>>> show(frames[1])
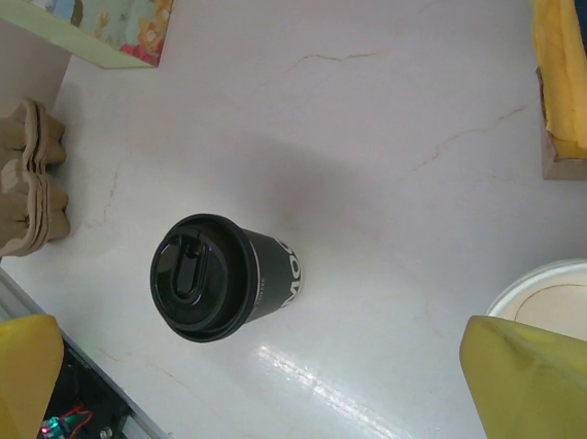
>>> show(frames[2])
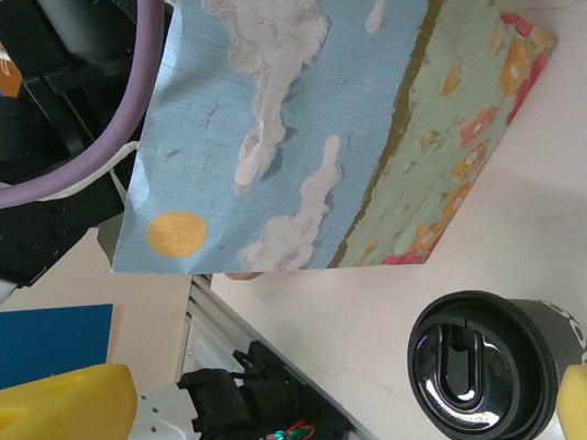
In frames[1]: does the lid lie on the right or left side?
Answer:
Left.
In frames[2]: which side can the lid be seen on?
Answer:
Right.
